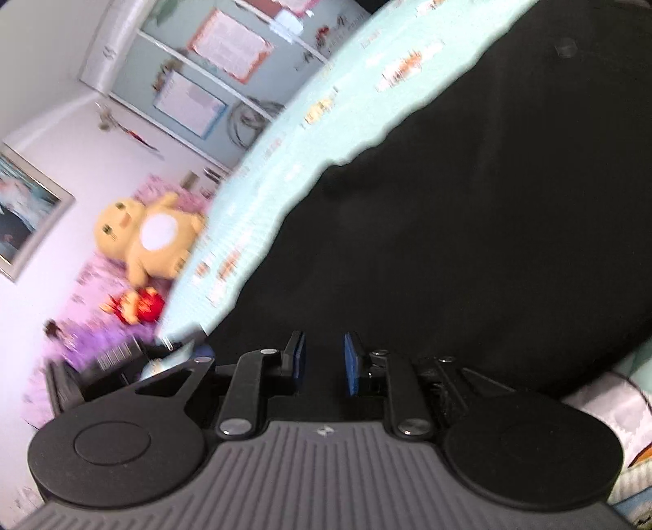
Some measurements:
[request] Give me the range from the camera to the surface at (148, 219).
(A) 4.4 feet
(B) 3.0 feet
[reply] A
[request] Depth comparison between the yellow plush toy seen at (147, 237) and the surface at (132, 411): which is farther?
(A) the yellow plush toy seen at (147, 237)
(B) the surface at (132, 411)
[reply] A
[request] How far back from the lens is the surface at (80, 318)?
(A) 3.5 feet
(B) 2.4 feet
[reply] A
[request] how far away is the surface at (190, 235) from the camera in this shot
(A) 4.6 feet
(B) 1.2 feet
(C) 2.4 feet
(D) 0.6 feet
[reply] A
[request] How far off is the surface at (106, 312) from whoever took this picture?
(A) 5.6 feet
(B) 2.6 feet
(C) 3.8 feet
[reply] C
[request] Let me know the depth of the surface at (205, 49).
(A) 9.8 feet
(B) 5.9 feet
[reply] B
